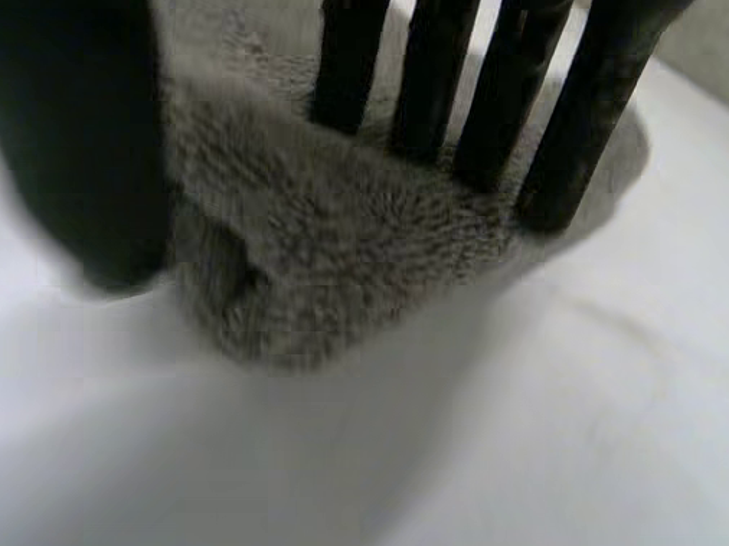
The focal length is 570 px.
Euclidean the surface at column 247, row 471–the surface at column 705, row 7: 67 cm
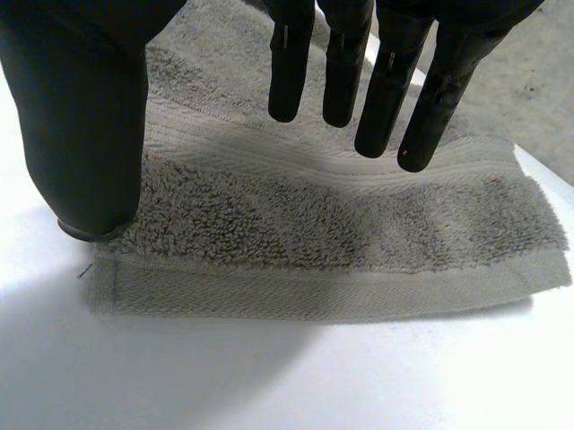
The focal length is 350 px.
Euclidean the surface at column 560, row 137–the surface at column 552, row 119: 3 cm
